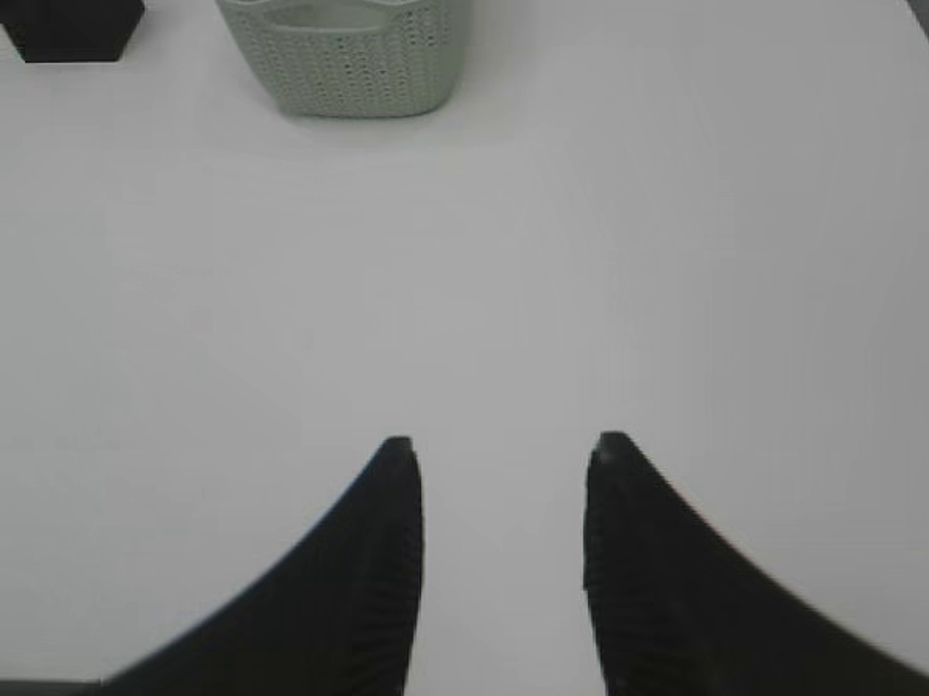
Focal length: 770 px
Please report the left/right offset of the green basket located at (348, 51) from the gripper.
83 mm left.

Advance the TCP 200 mm along its approach direction: would it remain short of the green basket located at (348, 51)? True or false?
True.

To center the gripper's aim on the green basket located at (348, 51), which vertical direction in the camera picture?
Up.

